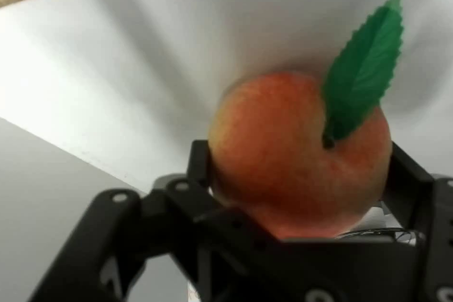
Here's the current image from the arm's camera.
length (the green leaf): 4.8 cm
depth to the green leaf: 11.4 cm
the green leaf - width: 1.9 cm
